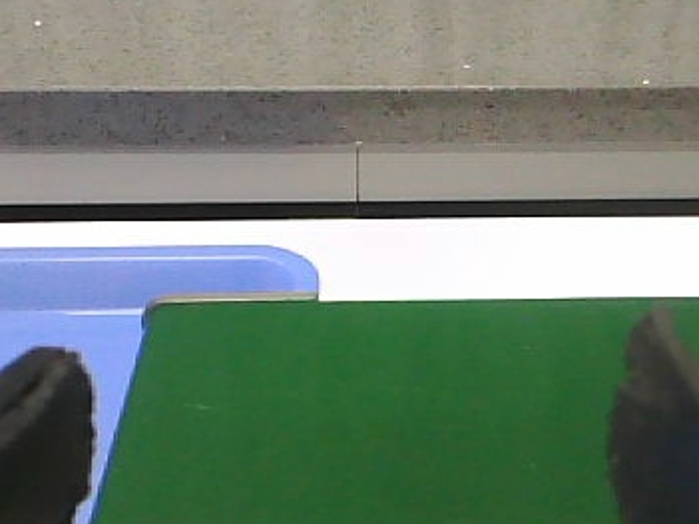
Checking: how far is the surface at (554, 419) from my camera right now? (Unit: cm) 39.1 centimetres
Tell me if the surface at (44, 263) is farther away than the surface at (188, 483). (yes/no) yes
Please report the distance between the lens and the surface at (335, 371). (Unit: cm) 41.7 centimetres
